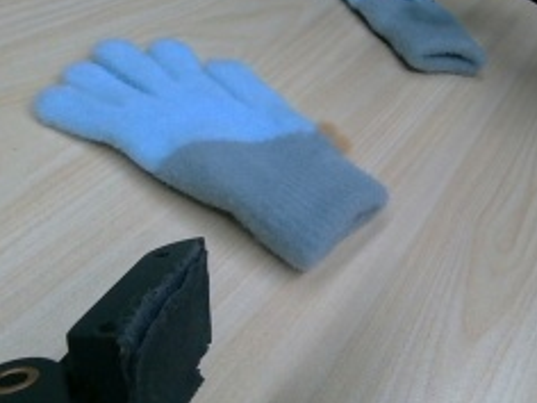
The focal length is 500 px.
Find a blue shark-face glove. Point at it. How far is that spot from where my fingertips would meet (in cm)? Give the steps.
Where the fingertips would meet: pixel (376, 272), depth ≈ 11.4 cm
Blue shark-face glove: pixel (187, 112), depth ≈ 19.4 cm
Forward = object depth − fingertip depth = 19.4 − 11.4 = 8.0 cm
Right of the fingertips ≈ -6.7 cm
Down from the fingertips ≈ -5.7 cm
Distance = √(forward² + right² + down²) = √(8.0² + (-6.7)² + (-5.7)²) = 11.9 cm
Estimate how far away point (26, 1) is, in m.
0.222
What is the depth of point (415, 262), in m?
0.196
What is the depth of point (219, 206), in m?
0.173
